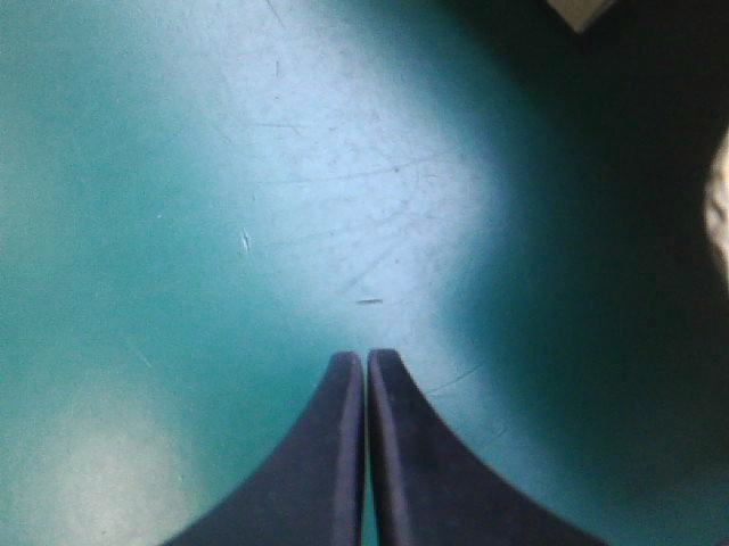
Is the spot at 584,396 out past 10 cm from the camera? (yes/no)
Yes
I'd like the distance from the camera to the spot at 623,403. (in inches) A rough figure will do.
8 in
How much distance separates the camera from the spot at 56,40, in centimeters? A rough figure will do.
22 cm
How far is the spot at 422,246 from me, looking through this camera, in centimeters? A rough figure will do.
21 cm
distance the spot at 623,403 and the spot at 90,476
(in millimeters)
186 mm
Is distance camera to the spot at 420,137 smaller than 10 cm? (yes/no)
No
